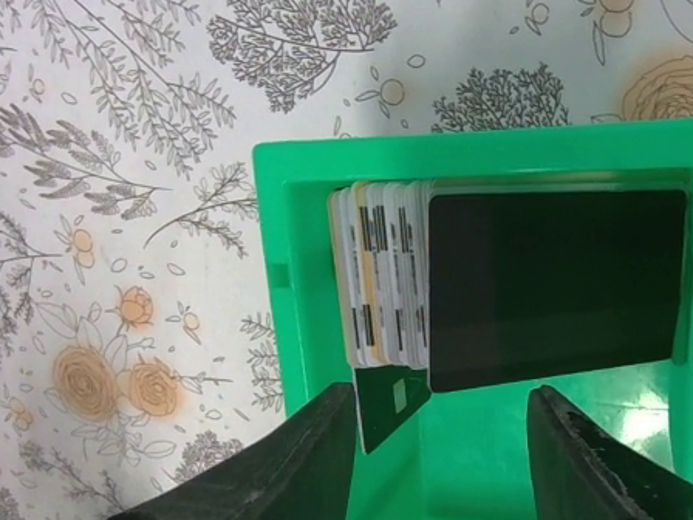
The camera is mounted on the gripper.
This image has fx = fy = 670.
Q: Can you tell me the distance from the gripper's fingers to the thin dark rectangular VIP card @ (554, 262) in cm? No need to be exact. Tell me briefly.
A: 4 centimetres.
